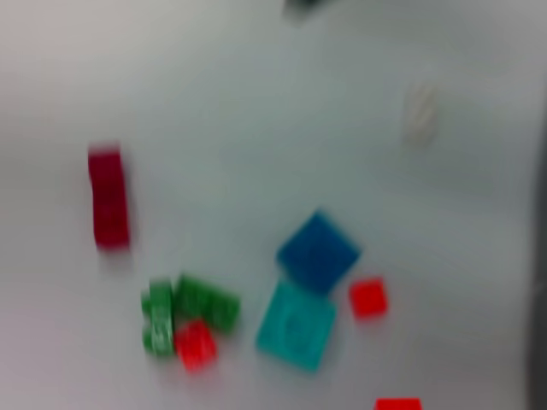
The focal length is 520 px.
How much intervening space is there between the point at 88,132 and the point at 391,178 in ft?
0.590

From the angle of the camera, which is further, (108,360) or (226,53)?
(226,53)

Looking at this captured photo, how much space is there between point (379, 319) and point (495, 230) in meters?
0.093

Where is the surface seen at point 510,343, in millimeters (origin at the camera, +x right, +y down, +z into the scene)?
(125, 73, 281)

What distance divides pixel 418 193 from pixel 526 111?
0.337 ft

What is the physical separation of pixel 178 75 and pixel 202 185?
7.7 cm

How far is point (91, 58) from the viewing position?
12.60 inches

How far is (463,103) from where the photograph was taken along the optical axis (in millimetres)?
343

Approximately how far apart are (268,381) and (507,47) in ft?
0.919

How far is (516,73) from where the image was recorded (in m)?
0.358

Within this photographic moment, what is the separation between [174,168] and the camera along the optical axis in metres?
0.299

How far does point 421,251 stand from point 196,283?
0.422 feet

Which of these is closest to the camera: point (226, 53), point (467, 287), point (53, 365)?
point (53, 365)

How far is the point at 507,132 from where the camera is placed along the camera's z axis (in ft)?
1.107

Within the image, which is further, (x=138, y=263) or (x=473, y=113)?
(x=473, y=113)

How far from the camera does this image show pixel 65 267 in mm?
269

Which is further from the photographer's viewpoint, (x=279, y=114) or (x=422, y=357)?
(x=279, y=114)

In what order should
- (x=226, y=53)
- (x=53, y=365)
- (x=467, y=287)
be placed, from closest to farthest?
1. (x=53, y=365)
2. (x=467, y=287)
3. (x=226, y=53)

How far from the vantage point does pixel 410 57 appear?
1.155 ft

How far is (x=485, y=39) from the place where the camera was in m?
0.367

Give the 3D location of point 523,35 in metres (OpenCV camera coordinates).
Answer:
(0.174, -0.123, 0.373)

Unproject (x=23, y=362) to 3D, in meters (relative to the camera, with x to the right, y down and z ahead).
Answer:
(-0.121, 0.073, 0.248)

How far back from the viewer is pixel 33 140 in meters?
0.294
